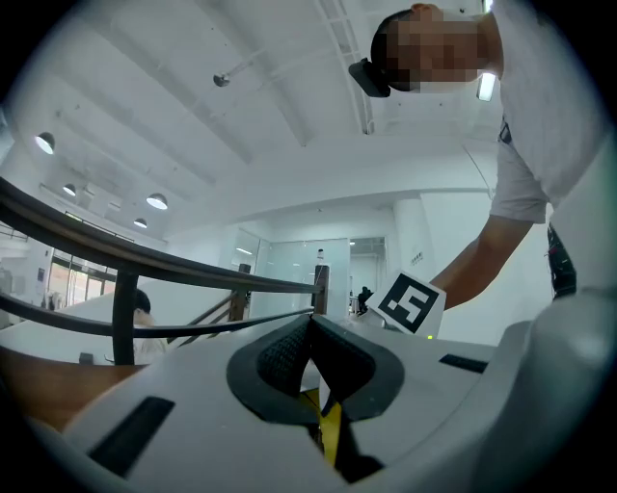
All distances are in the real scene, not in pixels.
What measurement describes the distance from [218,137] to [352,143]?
2948mm

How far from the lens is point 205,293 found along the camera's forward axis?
2.299 meters

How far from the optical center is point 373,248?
505.2 centimetres

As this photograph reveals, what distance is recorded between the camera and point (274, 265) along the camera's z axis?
16.264ft

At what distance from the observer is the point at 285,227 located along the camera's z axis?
5.097 m

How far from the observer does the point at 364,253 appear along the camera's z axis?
16.828 feet

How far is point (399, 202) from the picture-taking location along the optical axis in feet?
10.596

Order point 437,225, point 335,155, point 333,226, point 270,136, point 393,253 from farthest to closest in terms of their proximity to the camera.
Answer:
point 333,226 → point 393,253 → point 270,136 → point 335,155 → point 437,225

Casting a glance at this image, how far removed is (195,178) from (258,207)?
2939 millimetres

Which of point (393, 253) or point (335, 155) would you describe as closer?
point (335, 155)

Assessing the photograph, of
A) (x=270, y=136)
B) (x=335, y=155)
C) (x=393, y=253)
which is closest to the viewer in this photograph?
(x=335, y=155)

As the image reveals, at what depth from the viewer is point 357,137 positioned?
2.399 meters

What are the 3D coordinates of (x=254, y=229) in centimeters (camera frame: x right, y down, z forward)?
(-175.6, -51.3, 444.8)

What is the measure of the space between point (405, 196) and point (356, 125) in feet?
5.921

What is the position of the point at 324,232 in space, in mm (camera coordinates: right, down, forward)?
(449, -416, 4547)

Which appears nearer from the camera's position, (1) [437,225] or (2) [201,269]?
(2) [201,269]

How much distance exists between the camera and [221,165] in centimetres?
341.8

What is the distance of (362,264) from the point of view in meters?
5.187

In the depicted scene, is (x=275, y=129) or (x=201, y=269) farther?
(x=275, y=129)

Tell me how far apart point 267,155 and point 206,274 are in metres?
3.755

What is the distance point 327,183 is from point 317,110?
152.3 centimetres

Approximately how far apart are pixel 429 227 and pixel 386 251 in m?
2.278

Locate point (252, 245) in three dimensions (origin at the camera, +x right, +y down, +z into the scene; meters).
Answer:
(-2.007, -0.022, 4.829)
